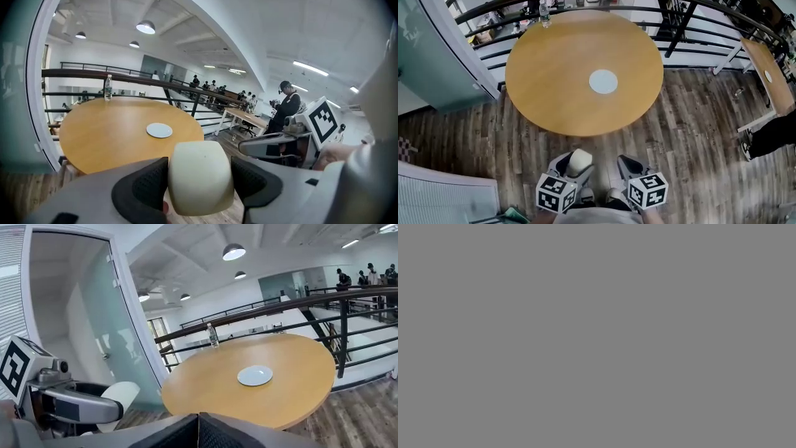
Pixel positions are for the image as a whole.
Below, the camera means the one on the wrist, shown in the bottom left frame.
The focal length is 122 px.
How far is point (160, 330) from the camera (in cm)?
649.1
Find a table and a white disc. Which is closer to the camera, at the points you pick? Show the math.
Table: at (266, 399), depth ≈ 36.9 cm
White disc: at (254, 377), depth ≈ 50.3 cm
Compare the depths: 36.9 < 50.3
Closer: table
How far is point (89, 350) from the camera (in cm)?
146.3
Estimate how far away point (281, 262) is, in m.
4.807
